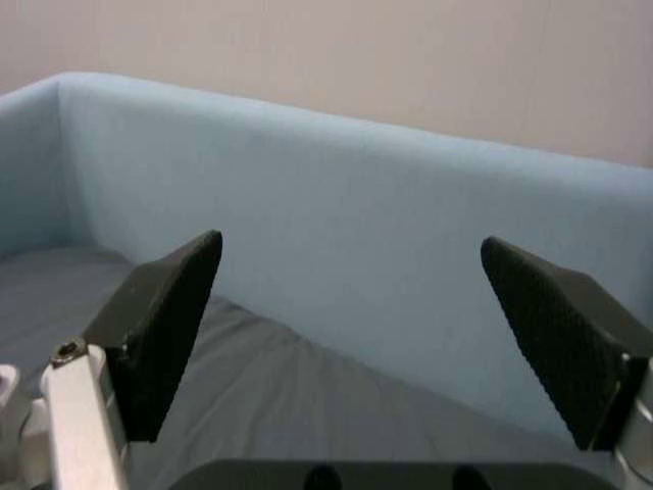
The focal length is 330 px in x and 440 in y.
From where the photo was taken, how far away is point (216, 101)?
75.1 centimetres

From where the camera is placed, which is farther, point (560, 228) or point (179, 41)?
point (179, 41)

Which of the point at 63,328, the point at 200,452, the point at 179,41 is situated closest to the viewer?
the point at 200,452

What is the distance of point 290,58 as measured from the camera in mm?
781

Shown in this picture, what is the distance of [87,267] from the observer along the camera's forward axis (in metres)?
0.826

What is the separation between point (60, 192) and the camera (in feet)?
3.062

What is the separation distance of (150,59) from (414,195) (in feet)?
2.580

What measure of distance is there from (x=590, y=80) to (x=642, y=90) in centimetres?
8.0

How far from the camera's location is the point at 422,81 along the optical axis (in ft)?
2.301

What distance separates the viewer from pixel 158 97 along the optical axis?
793mm

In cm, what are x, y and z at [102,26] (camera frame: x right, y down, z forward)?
(-63.8, -47.9, 94.5)

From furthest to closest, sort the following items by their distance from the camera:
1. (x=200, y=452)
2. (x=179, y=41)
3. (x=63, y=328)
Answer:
(x=179, y=41) → (x=63, y=328) → (x=200, y=452)

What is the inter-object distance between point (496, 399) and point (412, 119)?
0.465 metres

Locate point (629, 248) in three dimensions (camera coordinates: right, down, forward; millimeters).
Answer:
(489, 1, 522)

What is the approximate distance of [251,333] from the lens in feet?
2.214

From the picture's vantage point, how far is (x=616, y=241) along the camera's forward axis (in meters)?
0.526

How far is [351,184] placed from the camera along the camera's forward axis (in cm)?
66.1

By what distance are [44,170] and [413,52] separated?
981 millimetres

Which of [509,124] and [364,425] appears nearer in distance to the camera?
[364,425]

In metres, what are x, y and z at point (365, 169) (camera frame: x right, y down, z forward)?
(0.083, -0.113, 0.644)

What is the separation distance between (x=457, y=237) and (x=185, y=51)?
0.768 meters

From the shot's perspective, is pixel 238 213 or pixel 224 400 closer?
pixel 224 400

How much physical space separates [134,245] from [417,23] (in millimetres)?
833
